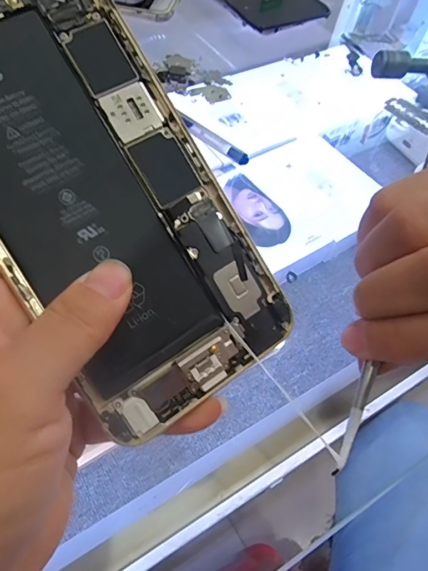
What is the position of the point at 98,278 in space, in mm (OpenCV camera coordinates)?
(-36, -2, 123)

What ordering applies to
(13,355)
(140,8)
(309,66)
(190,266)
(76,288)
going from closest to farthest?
(13,355) → (76,288) → (190,266) → (140,8) → (309,66)

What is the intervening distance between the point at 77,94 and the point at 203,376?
102mm

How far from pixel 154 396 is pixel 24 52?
118 mm

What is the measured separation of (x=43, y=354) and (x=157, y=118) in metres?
0.09

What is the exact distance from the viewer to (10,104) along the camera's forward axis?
0.13 meters

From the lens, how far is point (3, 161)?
0.408ft

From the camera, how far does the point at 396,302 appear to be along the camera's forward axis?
0.13 m

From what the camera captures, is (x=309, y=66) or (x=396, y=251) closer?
(x=396, y=251)

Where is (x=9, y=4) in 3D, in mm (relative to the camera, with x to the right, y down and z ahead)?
(-66, -90, 134)

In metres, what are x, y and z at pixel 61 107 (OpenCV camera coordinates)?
(-0.050, -0.057, 0.134)

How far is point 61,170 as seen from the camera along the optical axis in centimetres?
13.1

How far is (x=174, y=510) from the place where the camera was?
0.502ft

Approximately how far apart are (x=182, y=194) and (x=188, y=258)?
0.88 inches

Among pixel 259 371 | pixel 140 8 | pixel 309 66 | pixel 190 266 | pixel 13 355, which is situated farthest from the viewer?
pixel 309 66

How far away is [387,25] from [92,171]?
254.5 cm

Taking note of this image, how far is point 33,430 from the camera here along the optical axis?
8.6 centimetres

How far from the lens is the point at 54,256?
12.6cm

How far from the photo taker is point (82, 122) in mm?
136

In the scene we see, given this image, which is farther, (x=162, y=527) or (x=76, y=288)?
(x=162, y=527)

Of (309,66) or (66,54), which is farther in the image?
(309,66)

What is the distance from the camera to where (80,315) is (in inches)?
4.35

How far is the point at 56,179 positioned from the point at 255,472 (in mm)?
133
